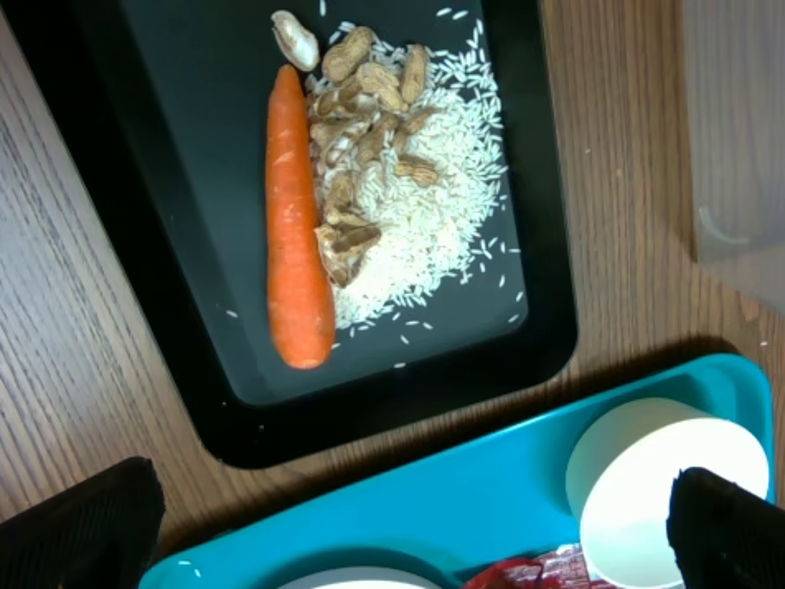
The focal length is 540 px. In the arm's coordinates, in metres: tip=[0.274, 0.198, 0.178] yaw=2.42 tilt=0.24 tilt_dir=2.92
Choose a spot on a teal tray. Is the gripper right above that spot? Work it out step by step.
Teal tray: pixel (465, 510)
Where the gripper would land: (340, 257)
Gap right in the image ≈ 0.074 m
Gap up in the image ≈ -0.178 m
Image right, in the arm's axes = (cos(yaw), sin(yaw)) = (cos(2.42), sin(2.42)) = (-0.751, 0.661)
Image up, in the arm's axes = (-sin(yaw), cos(yaw)) = (-0.661, -0.751)
Move = gap right × image right + gap up × image up = 0.074 × (-0.751, 0.661) + (-0.178) × (-0.661, -0.751) = (0.062, 0.183) m
Target = tip + move = (0.274, 0.198) + (0.062, 0.183) = (0.336, 0.381) m
Length of the move = √(0.062² + 0.183²) = 0.193 m
Lined up (within 0.02 m)? 0.193 ≥ 0.02, so no
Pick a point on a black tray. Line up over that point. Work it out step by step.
Black tray: pixel (154, 68)
Where the gripper would land: (340, 257)
Gap right in the image ≈ -0.074 m
Gap up in the image ≈ 0.079 m
Image right, in the arm's axes = (cos(yaw), sin(yaw)) = (cos(2.42), sin(2.42)) = (-0.751, 0.661)
Image up, in the arm's axes = (-sin(yaw), cos(yaw)) = (-0.661, -0.751)
Move = gap right × image right + gap up × image up = -0.074 × (-0.751, 0.661) + 0.079 × (-0.661, -0.751) = (0.003, -0.108) m
Target = tip + move = (0.274, 0.198) + (0.003, -0.108) = (0.277, 0.090) m
Length of the move = √(0.003² + (-0.108)²) = 0.108 m
Lined up before moving (within 0.02 m)? 0.108 ≥ 0.02, so no
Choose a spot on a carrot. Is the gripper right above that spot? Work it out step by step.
Carrot: pixel (300, 289)
Where the gripper would land: (340, 257)
Gap right in the image ≈ -0.019 m
Gap up in the image ≈ -0.014 m
Image right, in the arm's axes = (cos(yaw), sin(yaw)) = (cos(2.42), sin(2.42)) = (-0.751, 0.661)
Image up, in the arm's axes = (-sin(yaw), cos(yaw)) = (-0.661, -0.751)
Move = gap right × image right + gap up × image up = -0.019 × (-0.751, 0.661) + (-0.014) × (-0.661, -0.751) = (0.024, -0.002) m
Target = tip + move = (0.274, 0.198) + (0.024, -0.002) = (0.298, 0.196) m
Length of the move = √(0.024² + (-0.002)²) = 0.024 m
Lined up (within 0.02 m)? 0.024 ≥ 0.02, so no
